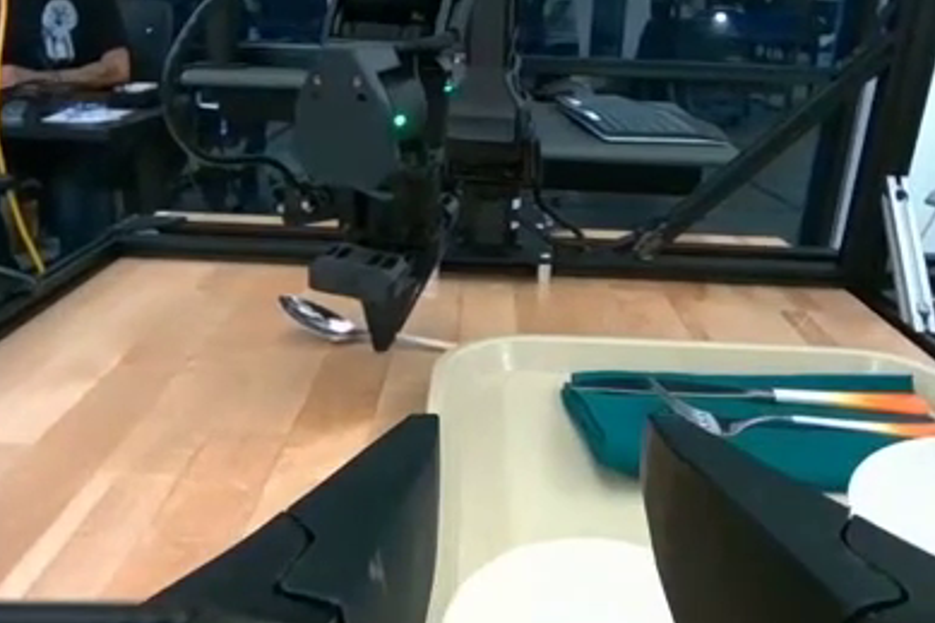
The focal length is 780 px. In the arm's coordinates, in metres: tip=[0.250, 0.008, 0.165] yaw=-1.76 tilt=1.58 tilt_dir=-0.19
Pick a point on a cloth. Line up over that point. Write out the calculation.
Cloth: at (820, 455)
Going straight down, the gripper lands: below the picture
Gap right in the picture ≈ 0.207 m
Gap up in the picture ≈ 0.302 m
Picture right, in the arm's axes = (cos(yaw), sin(yaw)) = (cos(-1.76), sin(-1.76)) = (-0.188, -0.982)
Picture up, in the arm's axes = (-sin(yaw), cos(yaw)) = (0.982, -0.188)
Move = gap right × picture right + gap up × picture up = 0.207 × (-0.188, -0.982) + 0.302 × (0.982, -0.188) = (0.258, -0.260) m
Target = tip + move = (0.250, 0.008) + (0.258, -0.260) = (0.508, -0.252) m
Distance to move = √(0.258² + (-0.260)²) = 0.366 m
Lined up to begin with (within 0.02 m)? 0.366 ≥ 0.02, so no
